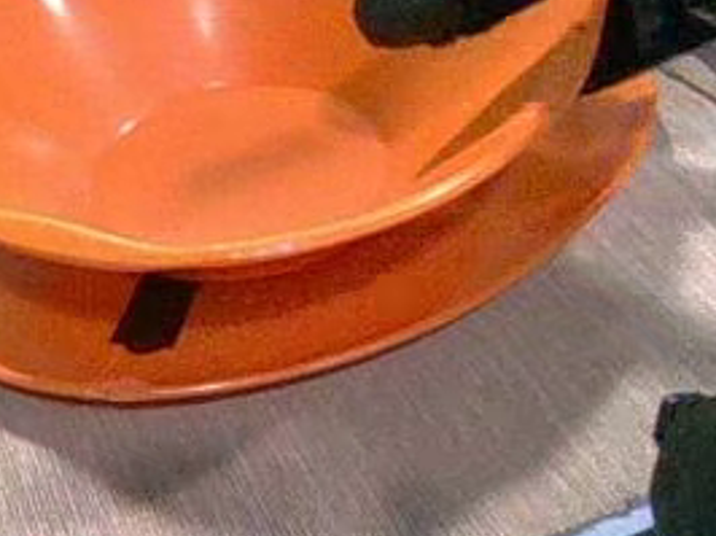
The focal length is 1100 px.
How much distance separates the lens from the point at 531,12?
29.1cm

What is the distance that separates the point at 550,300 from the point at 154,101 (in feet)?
0.463

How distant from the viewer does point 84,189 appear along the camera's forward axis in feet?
1.029

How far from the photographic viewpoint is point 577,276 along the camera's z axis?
0.288 metres

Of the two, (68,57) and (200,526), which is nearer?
(200,526)

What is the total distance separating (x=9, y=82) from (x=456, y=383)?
0.512 feet

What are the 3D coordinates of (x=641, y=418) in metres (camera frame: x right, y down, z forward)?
(0.063, 0.034, 0.256)

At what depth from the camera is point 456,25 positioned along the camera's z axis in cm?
26.2

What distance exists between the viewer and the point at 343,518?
0.787ft

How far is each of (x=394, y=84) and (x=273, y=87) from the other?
0.041 meters

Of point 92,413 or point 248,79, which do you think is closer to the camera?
point 92,413

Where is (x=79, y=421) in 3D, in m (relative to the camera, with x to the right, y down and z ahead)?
(-0.068, 0.037, 0.260)

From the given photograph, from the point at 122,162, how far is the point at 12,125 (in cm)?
3.6

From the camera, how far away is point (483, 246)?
26.9cm

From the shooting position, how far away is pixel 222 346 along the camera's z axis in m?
0.261

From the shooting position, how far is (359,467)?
0.249 m

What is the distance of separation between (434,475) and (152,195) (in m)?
0.122

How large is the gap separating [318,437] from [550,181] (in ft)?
0.282

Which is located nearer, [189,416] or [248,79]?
[189,416]

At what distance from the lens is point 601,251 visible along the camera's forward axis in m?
0.294

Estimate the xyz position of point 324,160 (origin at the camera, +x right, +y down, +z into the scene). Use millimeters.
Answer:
(-11, -31, 323)
